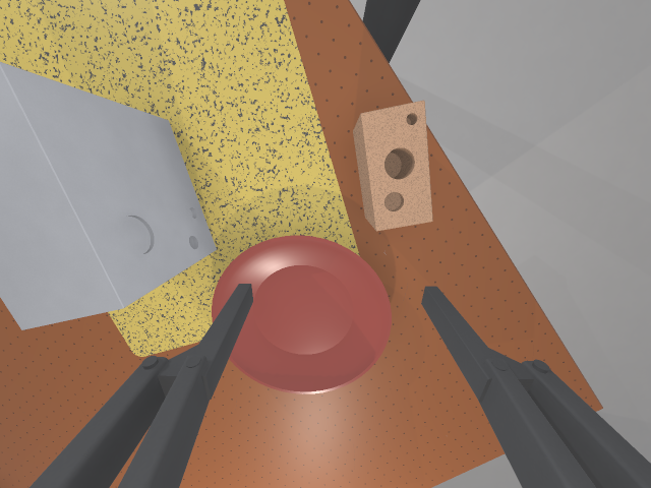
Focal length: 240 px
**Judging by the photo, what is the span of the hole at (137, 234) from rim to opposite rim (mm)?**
29 millimeters.

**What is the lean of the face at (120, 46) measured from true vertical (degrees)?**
90 degrees.

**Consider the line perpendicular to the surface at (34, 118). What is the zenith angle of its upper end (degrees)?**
89 degrees.

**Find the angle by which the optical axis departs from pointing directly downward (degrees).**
16 degrees.

